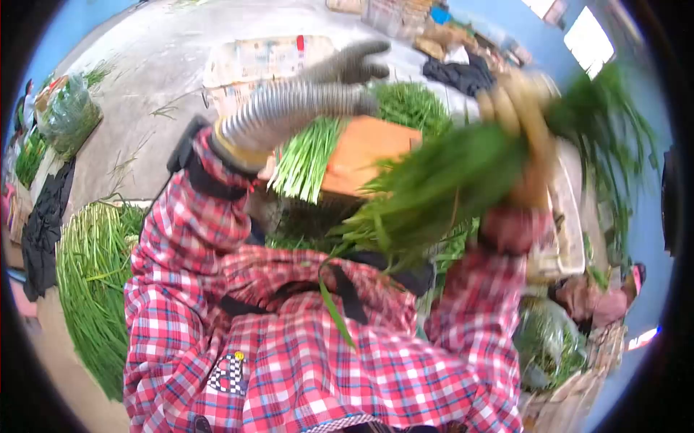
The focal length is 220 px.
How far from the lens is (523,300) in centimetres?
75.2

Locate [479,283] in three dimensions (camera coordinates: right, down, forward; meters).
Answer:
(0.168, 0.096, 0.219)

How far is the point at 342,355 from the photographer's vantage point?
183 mm

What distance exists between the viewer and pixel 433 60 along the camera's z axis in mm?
1825

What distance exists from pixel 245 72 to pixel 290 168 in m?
0.854

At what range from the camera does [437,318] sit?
26.4cm

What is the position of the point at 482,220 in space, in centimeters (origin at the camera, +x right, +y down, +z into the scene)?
(15.9, 1.9, 21.3)

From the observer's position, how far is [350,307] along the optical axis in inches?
12.37

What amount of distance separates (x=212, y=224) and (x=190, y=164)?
0.212 feet

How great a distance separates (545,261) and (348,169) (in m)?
0.918

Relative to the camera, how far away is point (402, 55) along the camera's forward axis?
5.851ft

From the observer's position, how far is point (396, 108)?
1.142m

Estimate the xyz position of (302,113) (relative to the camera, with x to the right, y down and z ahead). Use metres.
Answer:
(-0.028, -0.065, 0.149)

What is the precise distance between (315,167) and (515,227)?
1.889 ft

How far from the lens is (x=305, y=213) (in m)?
0.877

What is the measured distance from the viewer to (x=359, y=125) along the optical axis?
0.771 meters
